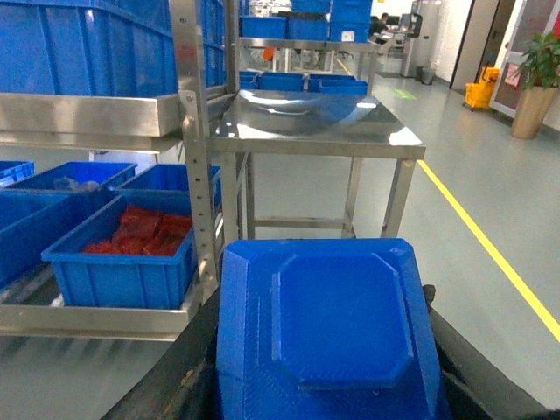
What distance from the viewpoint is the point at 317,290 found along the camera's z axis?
0.219 ft

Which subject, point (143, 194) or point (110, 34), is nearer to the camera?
point (110, 34)

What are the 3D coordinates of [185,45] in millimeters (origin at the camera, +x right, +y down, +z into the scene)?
(-207, -353, 717)

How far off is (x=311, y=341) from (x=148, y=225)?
1.254 metres

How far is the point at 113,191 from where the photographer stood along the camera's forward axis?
1.346 m

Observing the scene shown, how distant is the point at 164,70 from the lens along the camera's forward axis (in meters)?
0.921

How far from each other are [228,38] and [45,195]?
878 mm

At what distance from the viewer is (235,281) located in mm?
71

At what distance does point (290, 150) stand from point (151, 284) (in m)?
0.506

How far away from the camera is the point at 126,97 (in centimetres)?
71.0

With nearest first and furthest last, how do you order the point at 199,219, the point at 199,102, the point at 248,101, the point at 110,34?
1. the point at 110,34
2. the point at 199,102
3. the point at 199,219
4. the point at 248,101

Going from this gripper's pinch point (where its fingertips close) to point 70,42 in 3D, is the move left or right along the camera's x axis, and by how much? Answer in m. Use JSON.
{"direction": "left", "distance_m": 0.387}

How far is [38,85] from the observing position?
0.643 m

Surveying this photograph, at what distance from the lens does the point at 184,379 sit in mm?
65

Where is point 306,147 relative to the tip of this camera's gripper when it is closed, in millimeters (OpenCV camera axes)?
(39, -205, 802)

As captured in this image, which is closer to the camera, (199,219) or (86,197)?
(199,219)

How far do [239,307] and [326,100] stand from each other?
1354 mm

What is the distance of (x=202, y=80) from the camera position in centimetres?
77.3

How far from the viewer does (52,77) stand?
0.628 meters

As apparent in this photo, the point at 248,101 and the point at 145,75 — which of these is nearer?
the point at 145,75

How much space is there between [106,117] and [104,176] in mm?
1170

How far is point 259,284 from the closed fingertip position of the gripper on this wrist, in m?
0.037

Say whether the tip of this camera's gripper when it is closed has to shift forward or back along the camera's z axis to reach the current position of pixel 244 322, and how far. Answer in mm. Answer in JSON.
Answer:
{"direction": "back", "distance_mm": 28}

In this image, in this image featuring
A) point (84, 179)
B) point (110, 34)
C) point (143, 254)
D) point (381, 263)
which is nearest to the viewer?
point (381, 263)

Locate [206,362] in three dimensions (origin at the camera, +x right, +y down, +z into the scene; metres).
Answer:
(-0.014, 0.025, 0.062)

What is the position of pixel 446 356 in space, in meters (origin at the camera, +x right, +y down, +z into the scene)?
(0.031, 0.027, 0.069)
